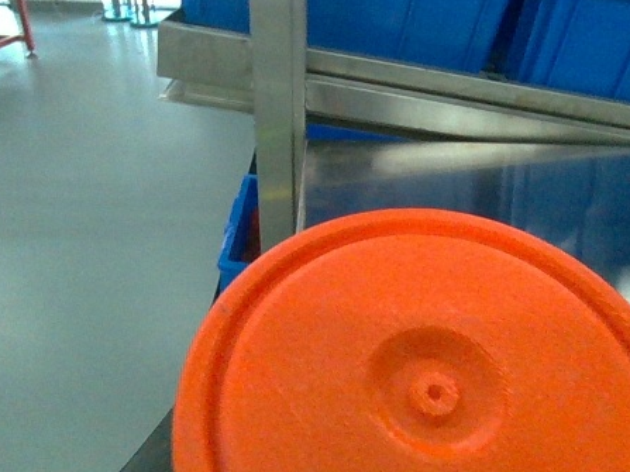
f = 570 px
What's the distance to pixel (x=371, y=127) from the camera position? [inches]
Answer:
29.2
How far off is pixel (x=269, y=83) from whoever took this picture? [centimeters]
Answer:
68.8
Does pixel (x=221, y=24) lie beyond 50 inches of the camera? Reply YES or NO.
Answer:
NO.
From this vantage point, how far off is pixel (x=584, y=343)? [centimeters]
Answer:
6.5
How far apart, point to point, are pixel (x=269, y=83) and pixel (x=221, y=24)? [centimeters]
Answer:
15.1
